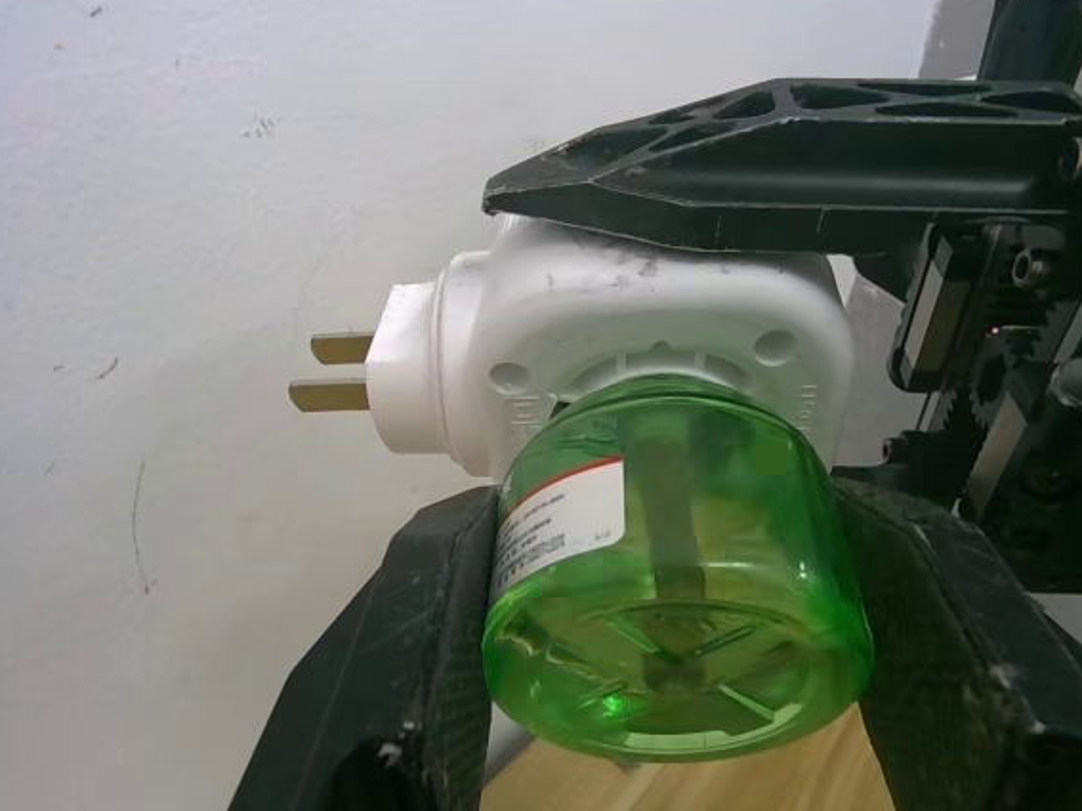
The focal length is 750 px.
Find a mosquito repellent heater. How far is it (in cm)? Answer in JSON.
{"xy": [642, 338], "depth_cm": 9.0}
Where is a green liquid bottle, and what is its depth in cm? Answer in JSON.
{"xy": [666, 558], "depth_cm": 6.9}
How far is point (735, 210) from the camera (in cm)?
8.4
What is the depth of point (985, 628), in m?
0.061
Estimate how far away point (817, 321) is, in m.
0.090
